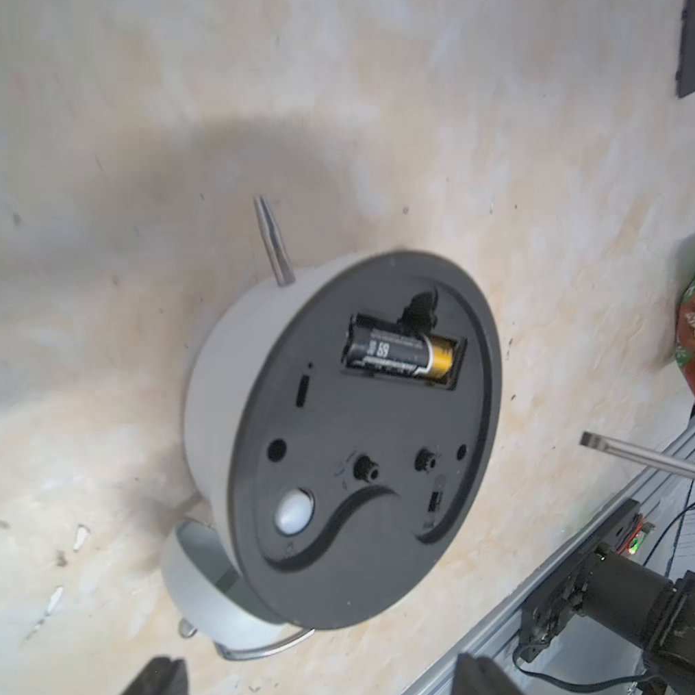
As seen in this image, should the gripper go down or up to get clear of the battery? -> Down
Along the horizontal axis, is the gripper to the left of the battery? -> Yes
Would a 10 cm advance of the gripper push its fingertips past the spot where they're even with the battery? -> Yes
